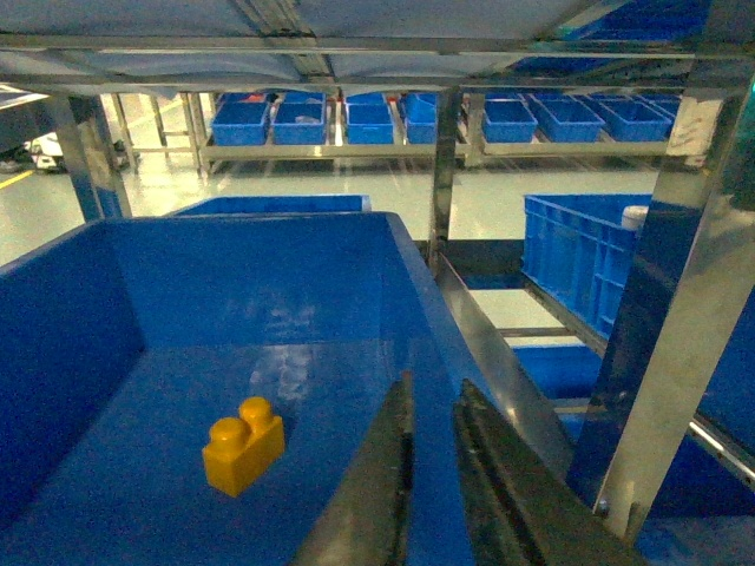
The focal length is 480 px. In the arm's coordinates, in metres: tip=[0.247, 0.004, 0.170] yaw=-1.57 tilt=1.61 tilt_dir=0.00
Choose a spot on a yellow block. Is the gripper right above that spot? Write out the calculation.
Yellow block: at (244, 445)
Going straight down, the gripper lands: below the image
Error right in the image ≈ -0.120 m
Error up in the image ≈ 0.198 m
Image right, in the arm's axes = (cos(yaw), sin(yaw)) = (cos(-1.57), sin(-1.57)) = (0.001, -1.000)
Image up, in the arm's axes = (-sin(yaw), cos(yaw)) = (1.000, 0.001)
Move = error right × image right + error up × image up = -0.120 × (0.001, -1.000) + 0.198 × (1.000, 0.001) = (0.198, 0.120) m
Target = tip + move = (0.247, 0.004) + (0.198, 0.120) = (0.445, 0.124) m
Length of the move = √(0.198² + 0.120²) = 0.232 m
Lined up (within 0.02 m)? 0.232 ≥ 0.02, so no
